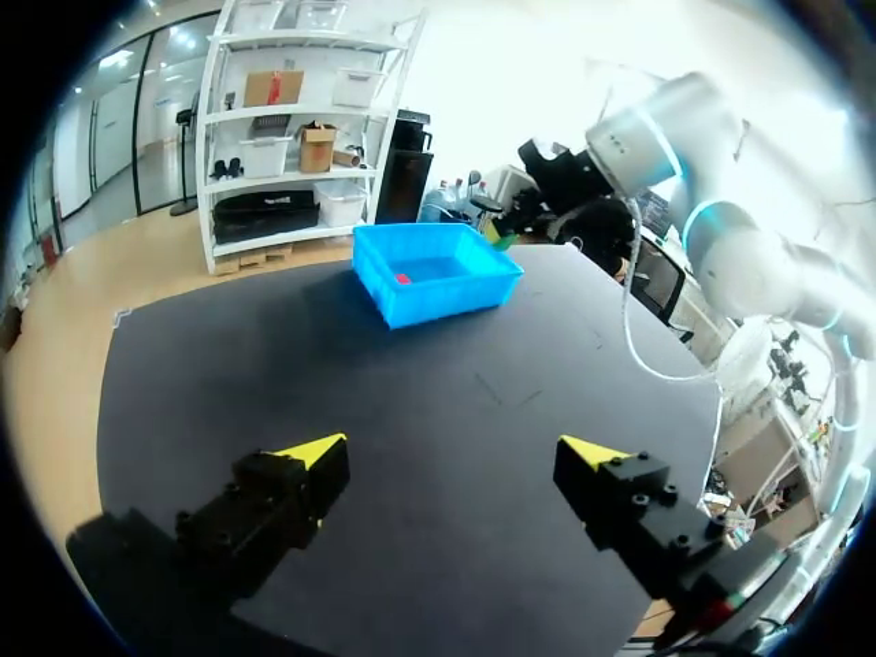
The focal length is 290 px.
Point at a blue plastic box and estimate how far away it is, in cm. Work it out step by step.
Pixel: (424, 273)
Edge pixels: (359, 278), (521, 268)
Apparent size = sqrt((521 - 359)**2 + (278 - 268)**2) = 162 px
True size ~ 25.3 cm
Distance = focal length * true size / apparent size = 290 * 25.3 / 162 = 45.3 cm
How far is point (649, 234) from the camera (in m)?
2.136
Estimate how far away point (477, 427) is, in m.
0.296
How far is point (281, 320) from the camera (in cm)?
32.6
